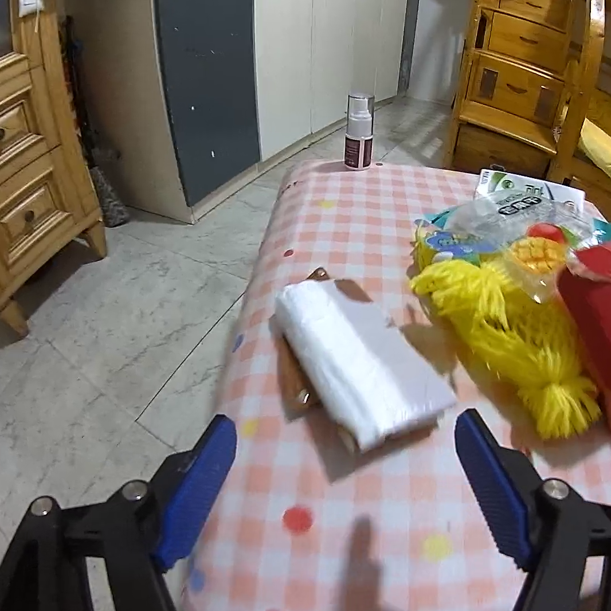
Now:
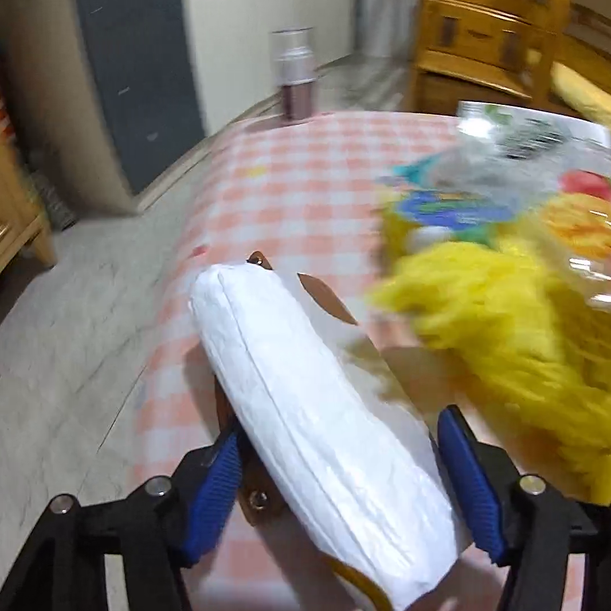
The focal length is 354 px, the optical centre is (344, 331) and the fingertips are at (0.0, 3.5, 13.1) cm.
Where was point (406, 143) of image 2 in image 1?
[436, 194]
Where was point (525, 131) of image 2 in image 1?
[518, 194]
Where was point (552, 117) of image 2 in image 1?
[544, 184]
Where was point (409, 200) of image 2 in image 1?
[434, 236]
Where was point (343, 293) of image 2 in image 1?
[386, 290]
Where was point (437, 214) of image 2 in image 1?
[449, 246]
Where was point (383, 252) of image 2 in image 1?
[414, 267]
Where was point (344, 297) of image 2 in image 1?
[387, 293]
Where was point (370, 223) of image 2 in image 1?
[409, 250]
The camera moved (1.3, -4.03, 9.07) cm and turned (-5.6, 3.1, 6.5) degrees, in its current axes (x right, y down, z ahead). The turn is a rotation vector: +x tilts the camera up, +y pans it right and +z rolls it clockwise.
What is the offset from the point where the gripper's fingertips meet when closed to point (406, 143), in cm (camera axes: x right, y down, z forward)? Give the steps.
In image 1: (436, 194)
Lens distortion: too large to triangulate
Estimated depth ≈ 26.5 cm
Right of the camera ≈ 5.2 cm
Down from the camera ≈ -15.8 cm
Offset = (right, down, depth) − fingertips = (5.2, -15.8, 26.5) − (0.0, 3.5, 13.1) = (5.2, -19.3, 13.4) cm
Would closing now pinch that exact spot? no
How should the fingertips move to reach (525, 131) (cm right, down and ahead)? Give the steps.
In image 1: (518, 194)
Lens distortion: too large to triangulate
Estimated depth ≈ 18.3 cm
Right of the camera ≈ 11.9 cm
Down from the camera ≈ -13.1 cm
Offset = (right, down, depth) − fingertips = (11.9, -13.1, 18.3) − (0.0, 3.5, 13.1) = (11.9, -16.6, 5.2) cm
Would closing now pinch that exact spot? no
